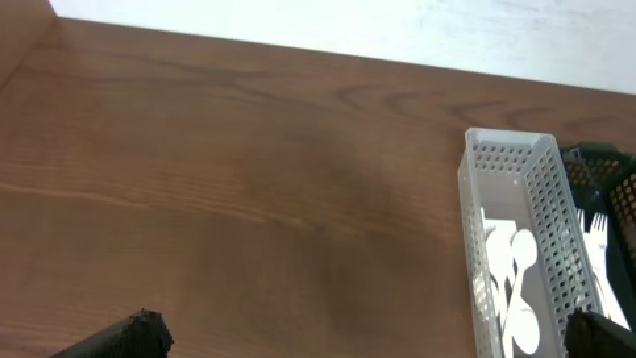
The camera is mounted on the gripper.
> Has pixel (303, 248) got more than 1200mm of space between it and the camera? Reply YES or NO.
NO.
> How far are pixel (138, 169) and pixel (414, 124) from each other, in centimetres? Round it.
42cm.
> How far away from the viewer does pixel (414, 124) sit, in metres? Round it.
0.68m.
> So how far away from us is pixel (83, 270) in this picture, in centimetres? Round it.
55cm.
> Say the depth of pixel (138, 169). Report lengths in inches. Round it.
25in.
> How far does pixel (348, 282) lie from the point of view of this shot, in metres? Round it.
0.54m.
